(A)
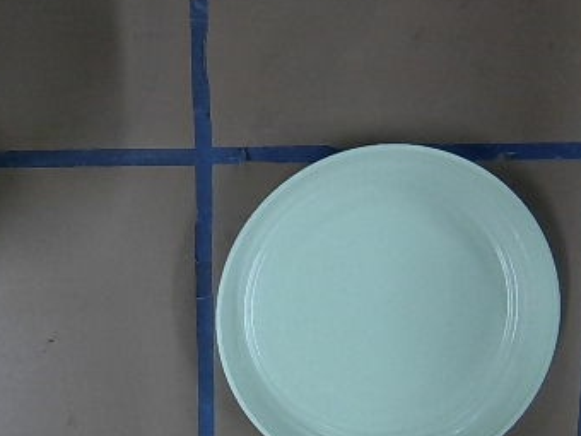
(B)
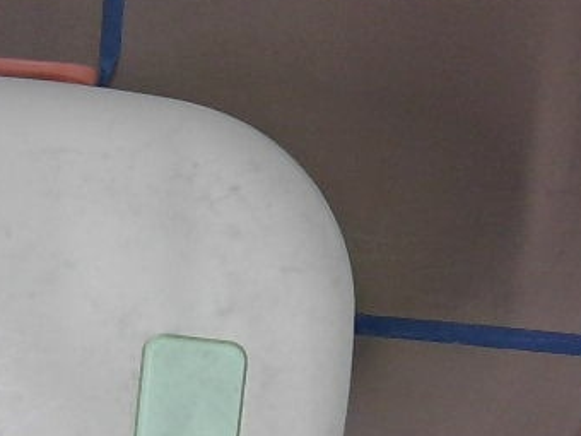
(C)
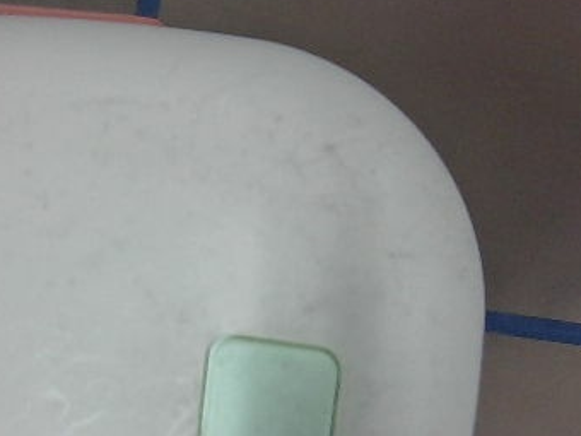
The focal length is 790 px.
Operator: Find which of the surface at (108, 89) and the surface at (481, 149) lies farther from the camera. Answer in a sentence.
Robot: The surface at (481, 149) is the farther one.
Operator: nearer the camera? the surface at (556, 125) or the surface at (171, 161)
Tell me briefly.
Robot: The surface at (171, 161), it seems.
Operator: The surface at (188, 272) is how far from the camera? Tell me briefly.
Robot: About 17.8 cm from the camera.
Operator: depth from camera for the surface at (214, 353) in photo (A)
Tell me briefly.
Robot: Looks like 48.4 cm.
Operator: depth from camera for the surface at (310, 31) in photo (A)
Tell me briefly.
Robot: 47.1 cm or so.
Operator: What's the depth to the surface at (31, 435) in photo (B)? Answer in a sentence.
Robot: I'd say 19.2 cm.
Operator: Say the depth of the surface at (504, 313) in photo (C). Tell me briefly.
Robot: Somewhere near 36.6 cm.
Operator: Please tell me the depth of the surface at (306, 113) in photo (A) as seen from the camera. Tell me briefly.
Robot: Close to 47.5 cm.
